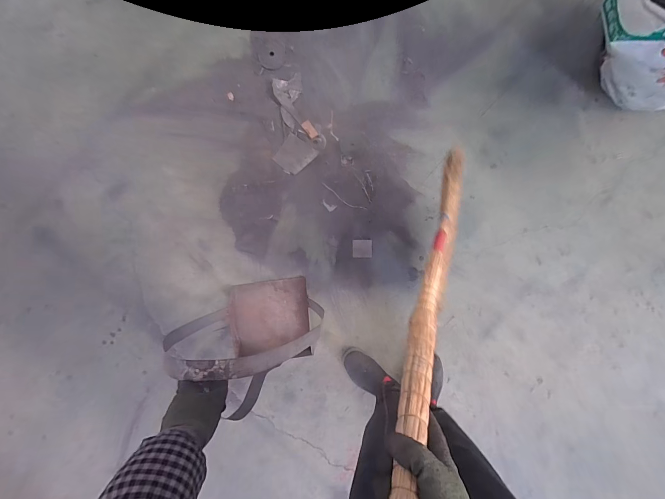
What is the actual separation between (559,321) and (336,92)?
1.082 m

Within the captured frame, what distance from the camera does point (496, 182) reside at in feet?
3.252

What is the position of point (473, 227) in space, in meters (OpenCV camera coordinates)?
(0.481, -0.075, 1.004)

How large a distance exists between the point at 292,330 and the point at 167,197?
62.0 cm

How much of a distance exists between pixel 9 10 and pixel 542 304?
2060 millimetres

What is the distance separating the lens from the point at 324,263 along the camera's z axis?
1012 mm

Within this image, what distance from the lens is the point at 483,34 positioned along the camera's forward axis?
0.987 metres

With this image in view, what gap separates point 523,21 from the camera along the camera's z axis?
3.319 feet

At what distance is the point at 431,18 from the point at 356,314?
40.60 inches

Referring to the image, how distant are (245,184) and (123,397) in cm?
84.7

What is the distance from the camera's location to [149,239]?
3.316 feet

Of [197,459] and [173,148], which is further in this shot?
[173,148]

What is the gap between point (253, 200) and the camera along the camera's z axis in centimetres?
99.6

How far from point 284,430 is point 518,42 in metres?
1.575

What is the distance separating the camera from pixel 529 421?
39.00 inches

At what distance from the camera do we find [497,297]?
3.303 ft

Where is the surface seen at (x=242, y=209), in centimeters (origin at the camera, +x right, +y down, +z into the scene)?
(-30.5, -13.8, 99.7)

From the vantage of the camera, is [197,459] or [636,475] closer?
[197,459]

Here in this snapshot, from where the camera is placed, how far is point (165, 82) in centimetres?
99.1

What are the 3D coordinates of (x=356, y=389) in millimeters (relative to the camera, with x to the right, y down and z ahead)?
(82, 483, 1012)

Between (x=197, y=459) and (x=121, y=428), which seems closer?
(x=197, y=459)
